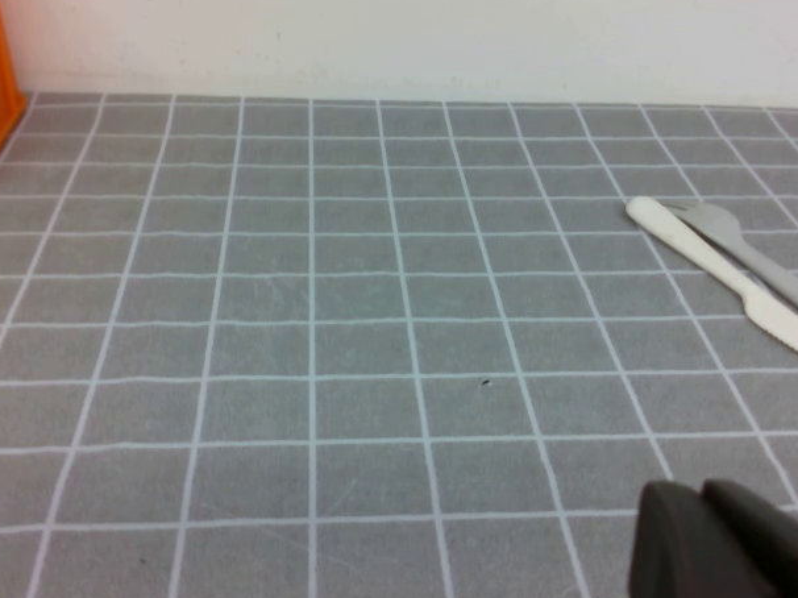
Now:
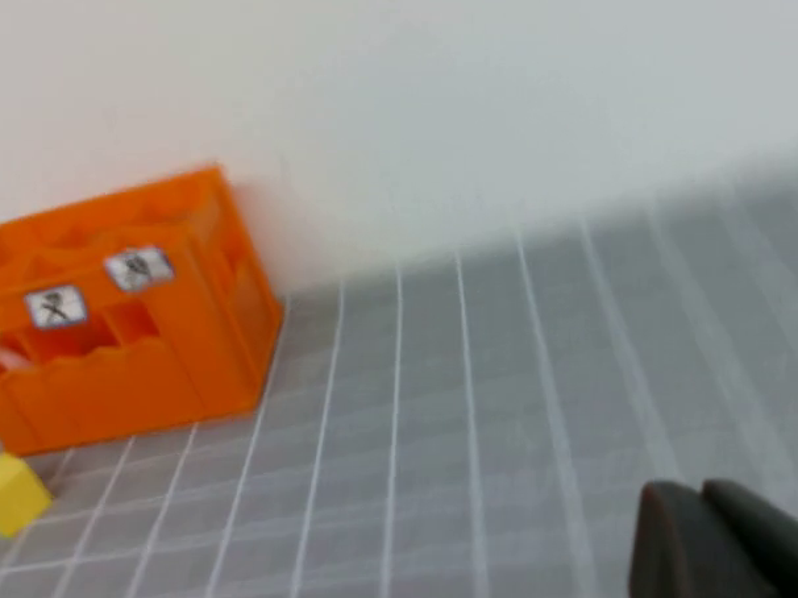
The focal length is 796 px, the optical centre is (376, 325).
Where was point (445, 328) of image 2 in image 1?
[212, 164]
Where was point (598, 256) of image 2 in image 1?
[386, 128]
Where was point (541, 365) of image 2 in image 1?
[305, 221]
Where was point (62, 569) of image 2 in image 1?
out of view
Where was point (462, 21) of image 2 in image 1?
out of view
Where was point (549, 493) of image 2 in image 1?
[284, 344]
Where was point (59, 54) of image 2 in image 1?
out of view
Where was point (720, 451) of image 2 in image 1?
[457, 330]
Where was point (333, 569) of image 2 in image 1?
[23, 386]
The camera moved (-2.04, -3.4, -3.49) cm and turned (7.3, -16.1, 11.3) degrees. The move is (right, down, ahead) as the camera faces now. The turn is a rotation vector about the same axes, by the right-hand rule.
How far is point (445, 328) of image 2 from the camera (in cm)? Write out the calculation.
Match in image 1: (212, 164)
Lens distortion: small
Corrected for the turn = (212, 164) rotated by (-7.3, 16.1, -11.3) degrees = (420, 282)
Disparity in y = 282 - 328 = -46 px
Pixels from centre = 282 - 325 = -43 px
Depth = (focal length × move down - pixels from centre × move ahead) / disparity = (796 × (-3.4) - (-43) × (-3.49)) / (-46) = (-2706.4 - 150.07) / (-46) = -2856.47 / (-46) = 62.1 cm
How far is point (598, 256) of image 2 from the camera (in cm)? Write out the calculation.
Match in image 1: (386, 128)
Lens distortion: small
Corrected for the turn = (386, 128) rotated by (-7.3, 16.1, -11.3) degrees = (582, 207)
Disparity in y = 207 - 256 = -49 px
Pixels from centre = 207 - 325 = -118 px
Depth = (focal length × move down - pixels from centre × move ahead) / disparity = (796 × (-3.4) - (-118) × (-3.49)) / (-49) = (-2706.4 - 411.82) / (-49) = -3118.22 / (-49) = 63.6 cm
